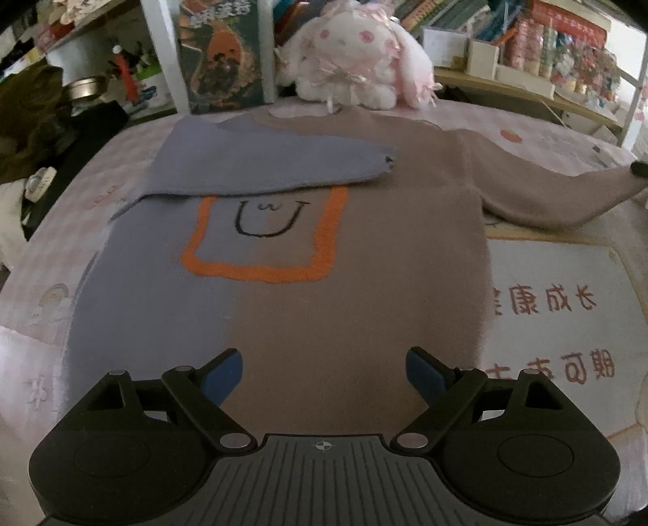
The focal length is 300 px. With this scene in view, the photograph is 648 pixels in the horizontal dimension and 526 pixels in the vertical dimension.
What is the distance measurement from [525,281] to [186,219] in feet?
1.025

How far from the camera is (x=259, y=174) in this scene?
29.8 cm

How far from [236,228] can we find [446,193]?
19.6 cm

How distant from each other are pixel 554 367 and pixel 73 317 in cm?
40.4

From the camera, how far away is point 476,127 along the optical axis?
1.186 ft

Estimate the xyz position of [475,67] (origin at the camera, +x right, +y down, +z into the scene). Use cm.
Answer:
(26.8, -37.8, 39.2)

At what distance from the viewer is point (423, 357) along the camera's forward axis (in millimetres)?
118

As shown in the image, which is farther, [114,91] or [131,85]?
[114,91]

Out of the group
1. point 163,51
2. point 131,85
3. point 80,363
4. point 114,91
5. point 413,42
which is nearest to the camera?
point 80,363

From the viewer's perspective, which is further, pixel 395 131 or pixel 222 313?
pixel 395 131

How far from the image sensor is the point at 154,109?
1.727 ft

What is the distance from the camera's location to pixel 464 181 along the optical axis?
0.272 metres

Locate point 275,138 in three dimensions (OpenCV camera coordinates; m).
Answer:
(-0.060, -0.172, 0.338)

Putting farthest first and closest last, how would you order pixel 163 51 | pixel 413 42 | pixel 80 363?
pixel 163 51 → pixel 413 42 → pixel 80 363

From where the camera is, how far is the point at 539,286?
0.207m

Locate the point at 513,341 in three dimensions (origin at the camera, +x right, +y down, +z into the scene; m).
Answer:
(0.136, 0.044, 0.184)

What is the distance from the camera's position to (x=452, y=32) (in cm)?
36.4

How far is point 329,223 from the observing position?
0.252 m

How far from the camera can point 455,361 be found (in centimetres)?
17.4

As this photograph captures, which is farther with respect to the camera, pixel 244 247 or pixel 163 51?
pixel 163 51

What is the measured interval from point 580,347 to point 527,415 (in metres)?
0.187

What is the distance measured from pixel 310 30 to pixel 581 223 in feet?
1.429

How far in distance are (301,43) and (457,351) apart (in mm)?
455
